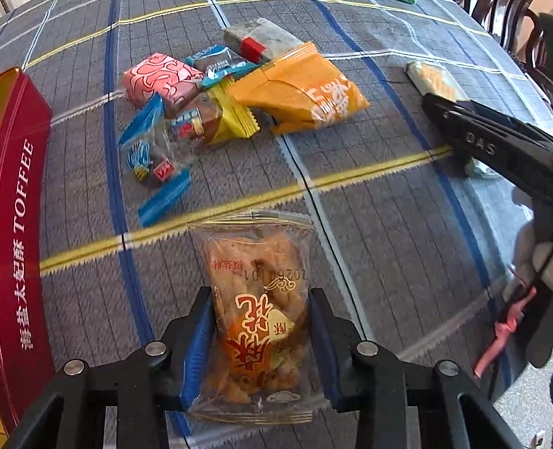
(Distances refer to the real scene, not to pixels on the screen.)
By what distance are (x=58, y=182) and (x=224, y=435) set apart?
173 millimetres

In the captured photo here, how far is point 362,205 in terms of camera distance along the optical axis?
0.516 ft

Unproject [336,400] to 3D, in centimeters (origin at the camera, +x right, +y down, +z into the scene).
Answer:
(1.7, 4.8, 6.5)

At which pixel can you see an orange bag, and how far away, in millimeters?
(301, 92), 135 millimeters

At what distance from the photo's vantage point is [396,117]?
186mm

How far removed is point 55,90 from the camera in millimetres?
156

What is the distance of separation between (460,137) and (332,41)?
0.146 meters

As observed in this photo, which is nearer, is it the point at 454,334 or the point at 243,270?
the point at 243,270

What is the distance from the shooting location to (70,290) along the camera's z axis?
4.62 inches

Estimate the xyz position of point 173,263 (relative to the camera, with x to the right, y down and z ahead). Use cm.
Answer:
(-5.1, 1.9, 13.2)

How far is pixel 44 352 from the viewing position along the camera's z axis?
98 millimetres

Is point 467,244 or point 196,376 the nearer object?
point 196,376

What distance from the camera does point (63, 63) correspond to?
0.166m

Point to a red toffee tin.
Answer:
[18, 206]

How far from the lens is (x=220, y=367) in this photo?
0.334 feet

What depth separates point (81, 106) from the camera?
0.504 ft

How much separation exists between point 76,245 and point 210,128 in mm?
98

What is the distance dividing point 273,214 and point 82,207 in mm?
110

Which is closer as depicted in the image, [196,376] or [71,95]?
[196,376]

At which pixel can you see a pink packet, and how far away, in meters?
(159, 78), 0.136 meters
